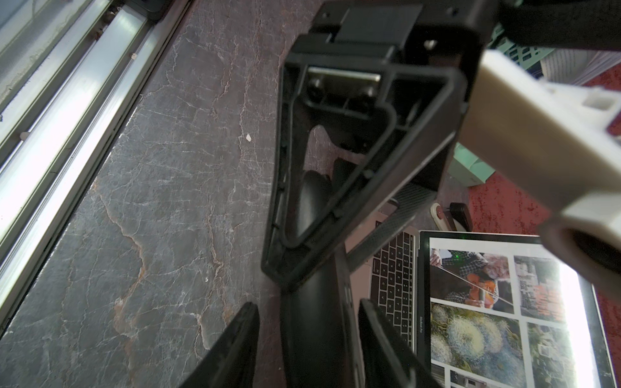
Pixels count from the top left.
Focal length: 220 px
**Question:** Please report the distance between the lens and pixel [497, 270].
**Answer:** Somewhere near 340 mm.

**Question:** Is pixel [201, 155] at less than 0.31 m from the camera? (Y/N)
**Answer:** Y

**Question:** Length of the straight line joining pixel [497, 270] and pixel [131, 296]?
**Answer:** Close to 476 mm.

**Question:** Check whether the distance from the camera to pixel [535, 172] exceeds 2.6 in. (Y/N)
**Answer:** Y

